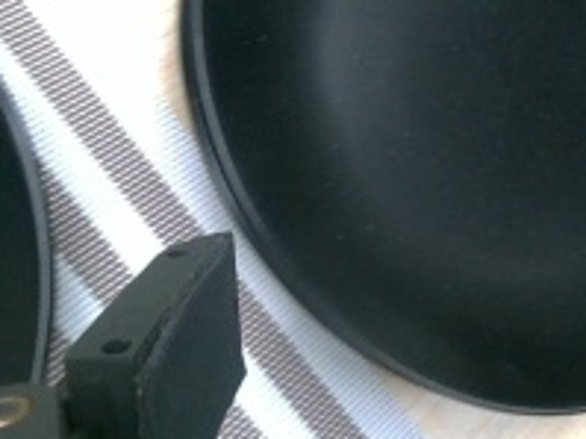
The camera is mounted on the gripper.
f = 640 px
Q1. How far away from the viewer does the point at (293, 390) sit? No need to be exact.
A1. 19 cm

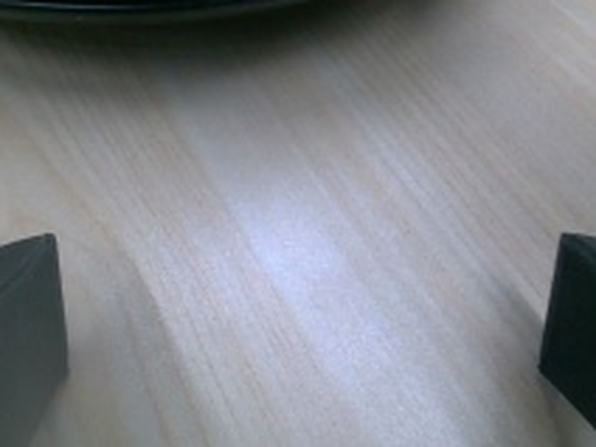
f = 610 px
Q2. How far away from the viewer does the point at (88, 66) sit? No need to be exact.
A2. 13 cm

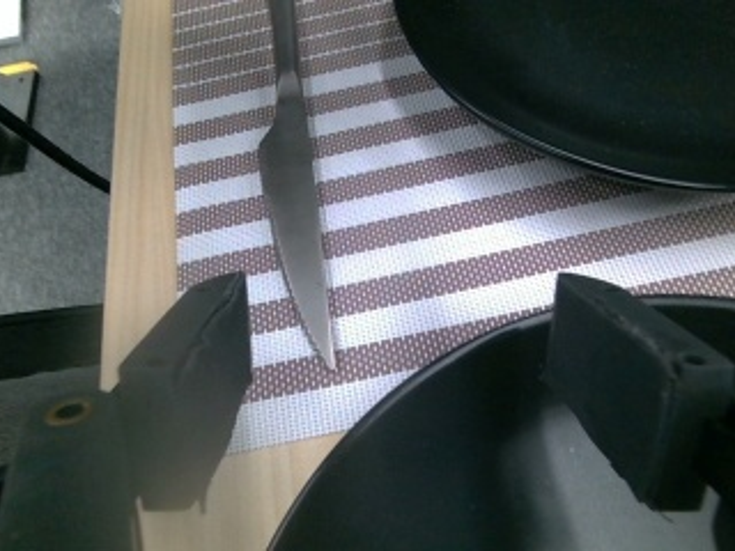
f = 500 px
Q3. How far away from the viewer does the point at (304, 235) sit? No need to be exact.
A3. 18 cm

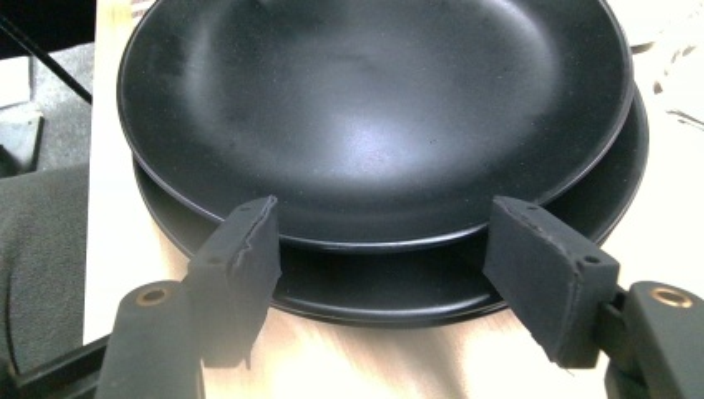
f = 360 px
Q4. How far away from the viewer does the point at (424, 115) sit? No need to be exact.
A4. 17 cm

